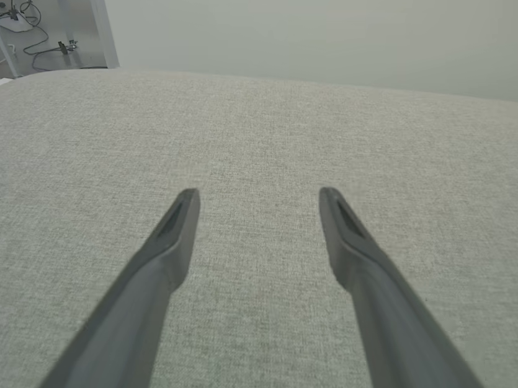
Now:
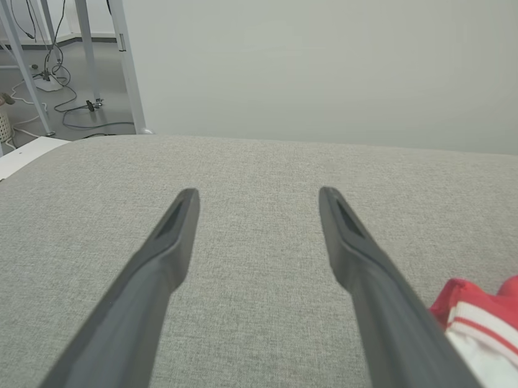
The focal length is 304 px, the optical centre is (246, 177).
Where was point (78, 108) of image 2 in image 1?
[50, 50]
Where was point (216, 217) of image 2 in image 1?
[193, 163]
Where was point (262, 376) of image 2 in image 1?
[249, 373]
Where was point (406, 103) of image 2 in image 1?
[418, 44]
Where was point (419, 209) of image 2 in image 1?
[443, 158]
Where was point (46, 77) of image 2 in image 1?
[13, 15]
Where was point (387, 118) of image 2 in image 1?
[394, 61]
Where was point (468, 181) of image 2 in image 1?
[496, 128]
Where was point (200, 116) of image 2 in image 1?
[182, 54]
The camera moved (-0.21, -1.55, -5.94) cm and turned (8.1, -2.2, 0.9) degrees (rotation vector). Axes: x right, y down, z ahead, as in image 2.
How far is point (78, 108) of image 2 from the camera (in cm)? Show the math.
Match in image 1: (50, 50)
Lens distortion: small
With the camera's turn undone = (50, 50) rotated by (-8.1, 2.2, -0.9) degrees = (73, 103)
Parallax in x = 73 − 78 = -5 px, too small to triangulate
Depth ≈ 148.9 cm
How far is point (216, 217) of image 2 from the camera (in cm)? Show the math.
Match in image 1: (193, 163)
Lens distortion: small
With the camera's turn undone = (193, 163) rotated by (-8.1, 2.2, -0.9) degrees = (205, 207)
Parallax in x = 205 − 216 = -11 px
Pixels from centre = 205 − 246 = -41 px
Depth = (focal length × move right − pixels from centre × move ahead) / parallax = (304 × (-0.21) − (-41) × (-5.94)) / (-11) = (-63.84 − 243.54) / (-11) = -307.38 / (-11) = 27.9 cm
